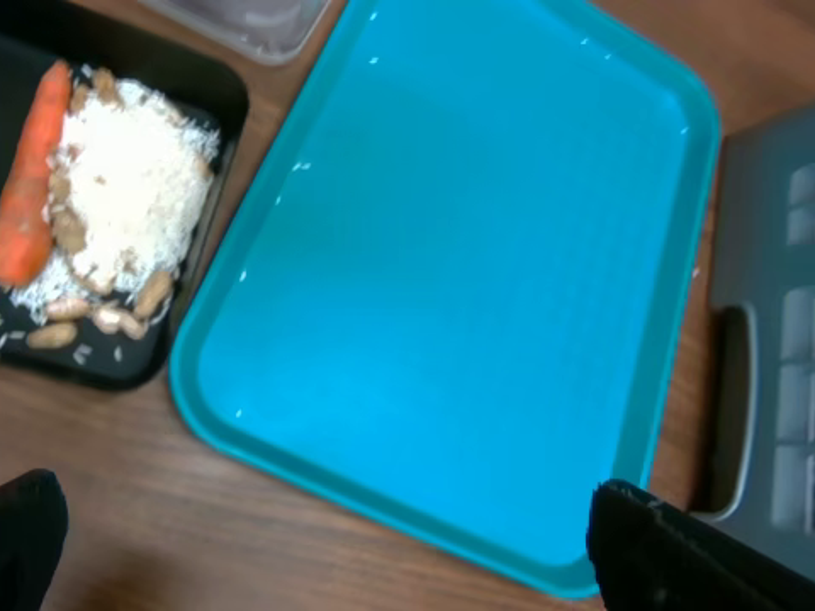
Query: Exercise: find the lateral displacement from the fingertips to the small orange carrot @ column 26, row 179.
Result: Estimate: 0.15 meters to the left.
Query: How far to go forward till I'm level with the small orange carrot @ column 26, row 179?
Result: Estimated 0.20 meters.
